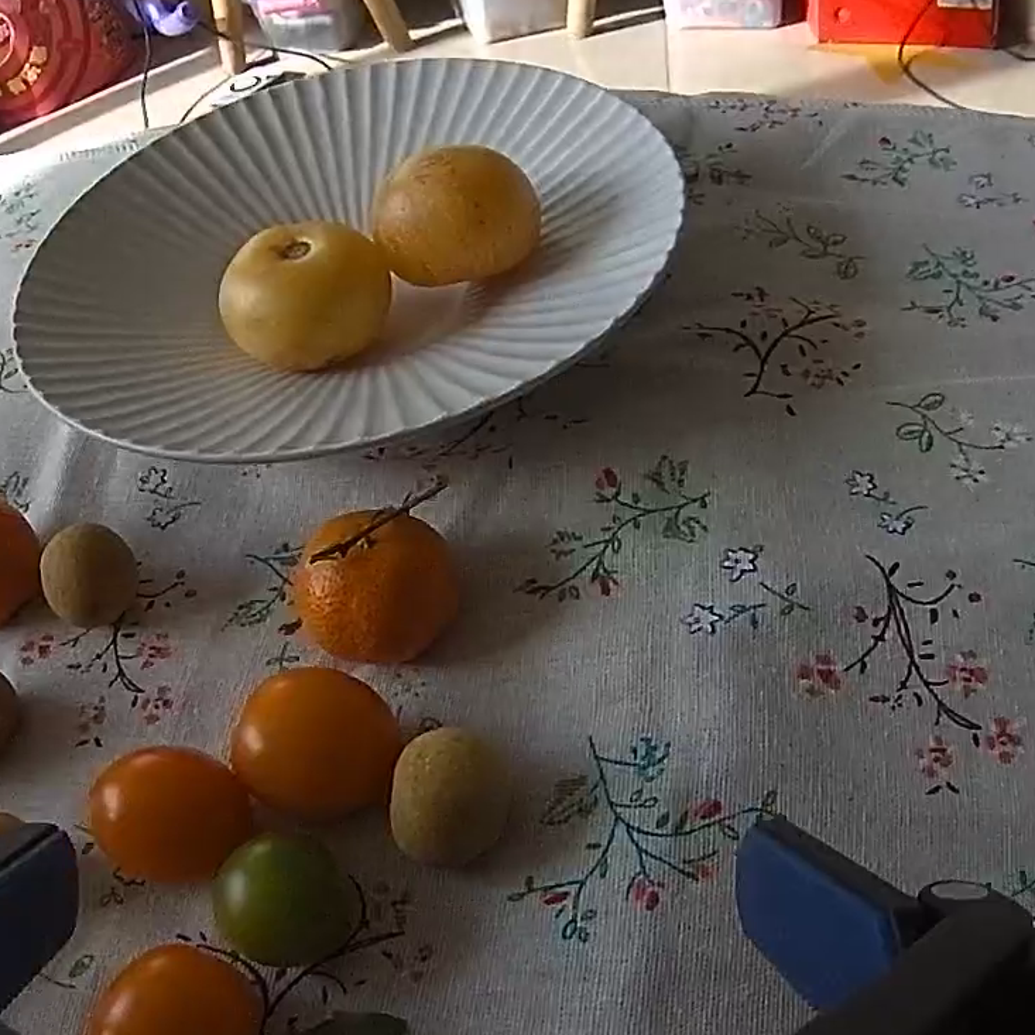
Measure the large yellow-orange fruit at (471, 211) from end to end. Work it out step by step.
Actual span ≈ 4.9 cm
Endpoints: (370, 227), (538, 201)
Span in pixels = sqrt((538 - 370)^2 + (227 - 201)^2) = 170 px
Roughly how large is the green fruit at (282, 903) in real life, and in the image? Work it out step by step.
Actual span ≈ 2.7 cm
Endpoints: (240, 845), (322, 958)
Span in pixels = sqrt((322 - 240)^2 + (958 - 845)^2) = 140 px
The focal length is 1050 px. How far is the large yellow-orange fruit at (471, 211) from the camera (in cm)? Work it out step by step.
Depth = focal length * actual span / span in pixels = 1050 * 4.9 / 170 = 30.3 cm
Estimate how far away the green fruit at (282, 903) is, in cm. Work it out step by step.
Depth = focal length * actual span / span in pixels = 1050 * 2.7 / 140 = 20.2 cm
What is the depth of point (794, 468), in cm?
25.2
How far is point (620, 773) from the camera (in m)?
0.211
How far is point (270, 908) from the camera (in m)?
0.195
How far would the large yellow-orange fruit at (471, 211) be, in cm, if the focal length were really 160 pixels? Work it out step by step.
Depth = focal length * actual span / span in pixels = 160 * 4.9 / 170 = 4.6 cm
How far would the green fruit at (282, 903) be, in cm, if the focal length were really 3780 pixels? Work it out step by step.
Depth = focal length * actual span / span in pixels = 3780 * 2.7 / 140 = 72.9 cm
